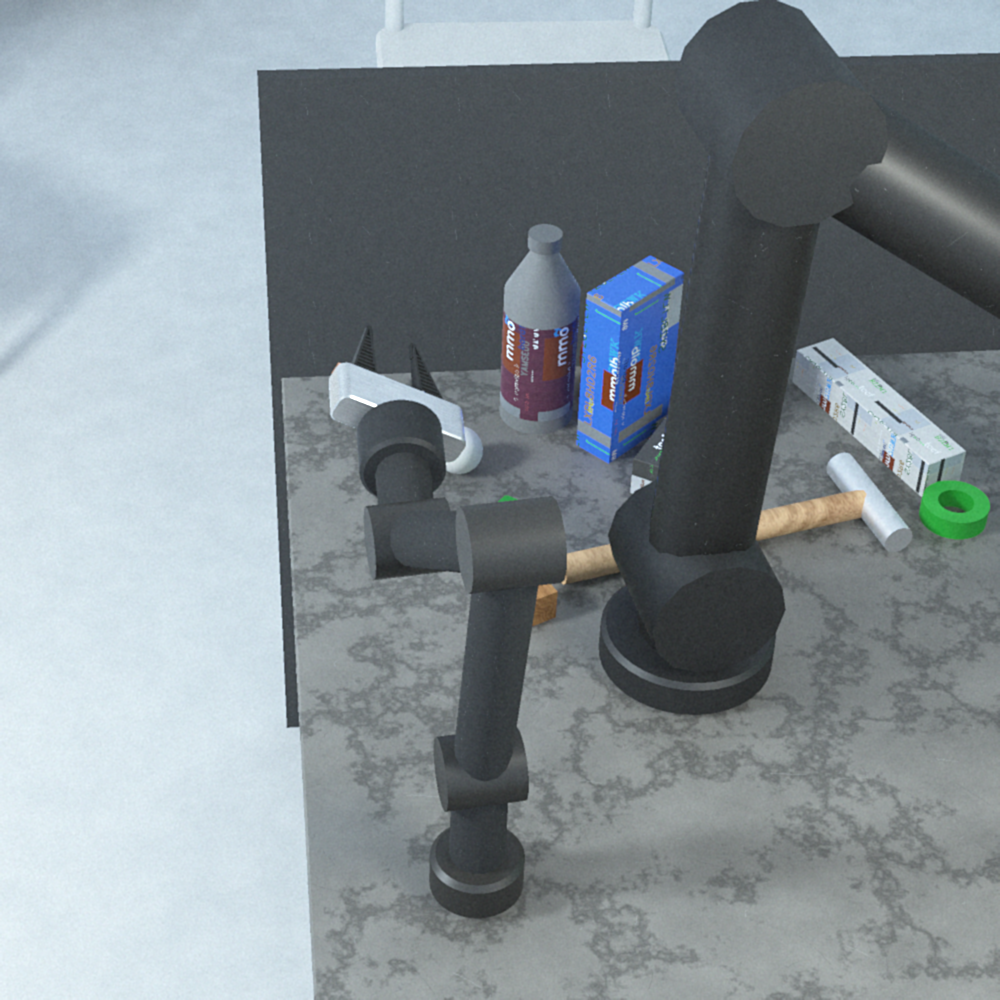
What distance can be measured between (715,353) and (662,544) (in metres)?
0.188

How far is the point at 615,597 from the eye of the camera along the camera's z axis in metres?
1.727

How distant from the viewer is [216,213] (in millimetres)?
3659

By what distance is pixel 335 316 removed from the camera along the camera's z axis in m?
2.318

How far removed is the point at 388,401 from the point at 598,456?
41.3 centimetres

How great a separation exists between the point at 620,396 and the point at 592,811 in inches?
17.10

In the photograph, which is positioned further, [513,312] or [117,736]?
[117,736]

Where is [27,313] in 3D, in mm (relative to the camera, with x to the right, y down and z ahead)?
(-761, -300, 3408)

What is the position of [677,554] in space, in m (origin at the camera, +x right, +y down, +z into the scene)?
(0.135, 0.041, 1.611)

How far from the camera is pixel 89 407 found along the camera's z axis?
3222mm

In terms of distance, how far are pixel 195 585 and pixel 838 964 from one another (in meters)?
1.587

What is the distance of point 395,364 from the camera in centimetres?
236.8

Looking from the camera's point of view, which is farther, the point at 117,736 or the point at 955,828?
the point at 117,736

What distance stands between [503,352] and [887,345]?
0.674 meters

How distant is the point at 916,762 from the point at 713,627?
0.629 ft

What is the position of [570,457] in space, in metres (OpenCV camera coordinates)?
(0.064, -0.039, 1.924)

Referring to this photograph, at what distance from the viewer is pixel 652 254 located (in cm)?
231.2

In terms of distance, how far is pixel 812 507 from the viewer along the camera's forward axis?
6.038 feet

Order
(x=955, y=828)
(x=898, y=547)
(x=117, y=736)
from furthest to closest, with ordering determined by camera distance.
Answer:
(x=117, y=736) → (x=898, y=547) → (x=955, y=828)

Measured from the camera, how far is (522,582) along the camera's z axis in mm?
1245

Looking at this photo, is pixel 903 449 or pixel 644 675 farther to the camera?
pixel 903 449

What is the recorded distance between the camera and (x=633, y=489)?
188.2 centimetres

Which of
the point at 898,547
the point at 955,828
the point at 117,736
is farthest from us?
the point at 117,736
